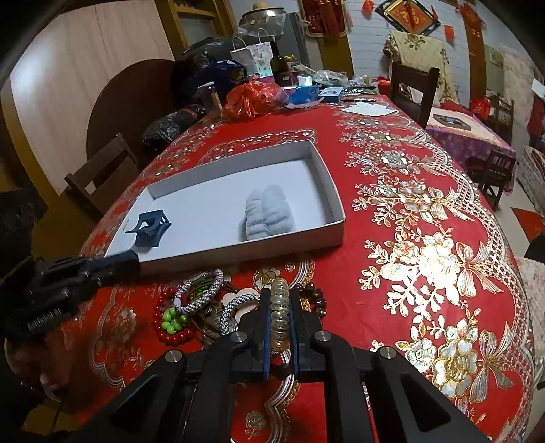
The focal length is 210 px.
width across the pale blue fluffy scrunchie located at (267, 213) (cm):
4.8
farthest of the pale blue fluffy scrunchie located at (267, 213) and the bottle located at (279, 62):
bottle
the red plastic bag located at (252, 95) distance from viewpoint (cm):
58.7
